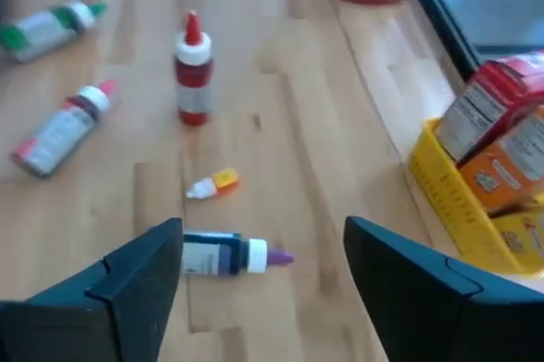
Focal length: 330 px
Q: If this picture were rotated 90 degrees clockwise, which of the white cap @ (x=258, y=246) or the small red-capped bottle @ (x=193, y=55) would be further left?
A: the white cap
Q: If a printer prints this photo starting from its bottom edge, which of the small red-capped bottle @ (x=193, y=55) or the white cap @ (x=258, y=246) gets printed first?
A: the white cap
